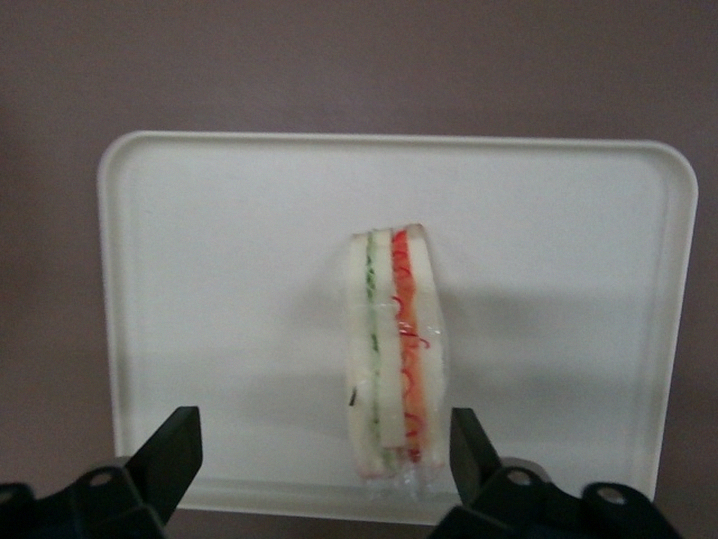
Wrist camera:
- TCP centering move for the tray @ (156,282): 129 mm left, 24 mm up
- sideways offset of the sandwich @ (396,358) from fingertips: 30 mm right
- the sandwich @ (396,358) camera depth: 220 mm
